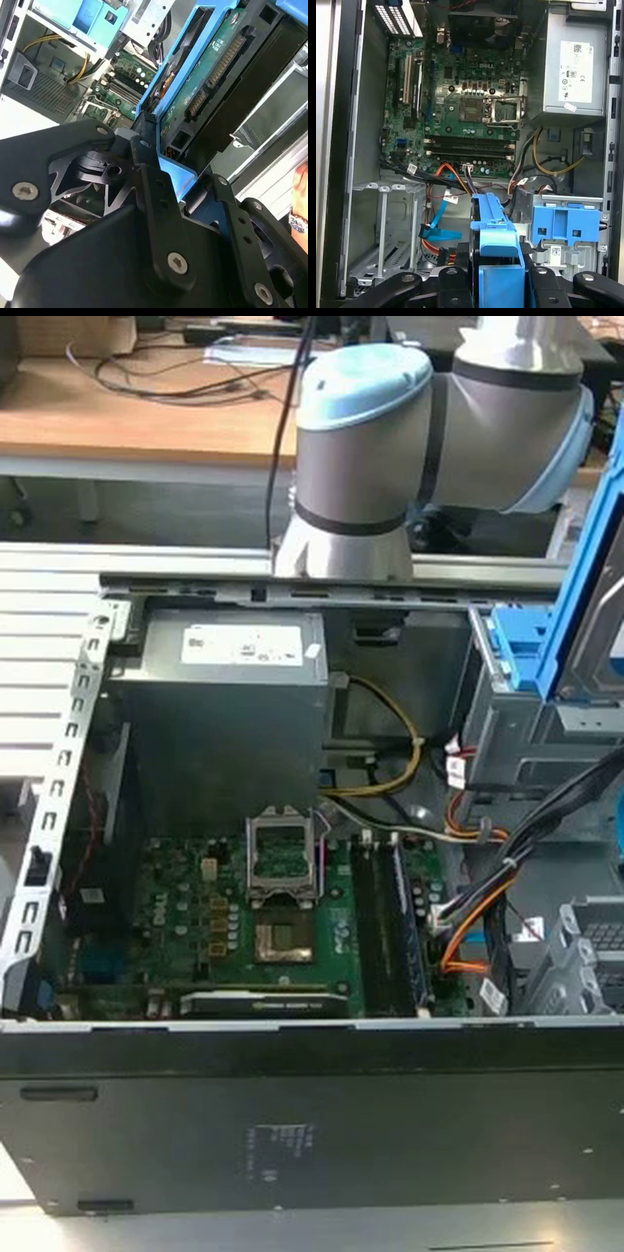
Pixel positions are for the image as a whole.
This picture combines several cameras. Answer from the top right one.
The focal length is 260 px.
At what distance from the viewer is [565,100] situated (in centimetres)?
32.2

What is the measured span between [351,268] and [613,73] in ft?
1.393

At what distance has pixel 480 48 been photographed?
1.440ft

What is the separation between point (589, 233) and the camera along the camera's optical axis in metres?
0.304

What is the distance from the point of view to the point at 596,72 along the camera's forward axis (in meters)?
0.322

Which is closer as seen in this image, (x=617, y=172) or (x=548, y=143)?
(x=617, y=172)

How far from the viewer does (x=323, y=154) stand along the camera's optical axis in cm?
48.6

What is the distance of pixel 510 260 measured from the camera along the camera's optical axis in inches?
4.89

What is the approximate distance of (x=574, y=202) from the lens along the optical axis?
0.315 metres

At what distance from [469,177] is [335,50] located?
0.360m

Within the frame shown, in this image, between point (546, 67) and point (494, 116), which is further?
point (494, 116)

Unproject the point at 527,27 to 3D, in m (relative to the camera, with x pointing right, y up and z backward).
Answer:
(0.087, 0.189, -0.380)

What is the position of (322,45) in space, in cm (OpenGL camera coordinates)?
(-28.4, 20.9, -49.3)

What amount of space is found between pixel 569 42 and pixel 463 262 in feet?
1.014

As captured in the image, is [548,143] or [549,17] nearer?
[549,17]

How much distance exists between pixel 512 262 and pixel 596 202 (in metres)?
0.234

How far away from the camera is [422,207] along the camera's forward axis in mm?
382

